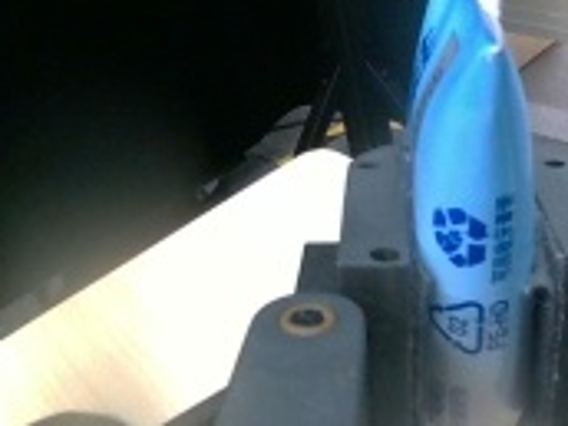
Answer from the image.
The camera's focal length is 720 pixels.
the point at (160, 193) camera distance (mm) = 1330
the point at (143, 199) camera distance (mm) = 1314
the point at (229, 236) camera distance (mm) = 578
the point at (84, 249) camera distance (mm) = 1270
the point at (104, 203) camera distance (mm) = 1264
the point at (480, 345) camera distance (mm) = 81
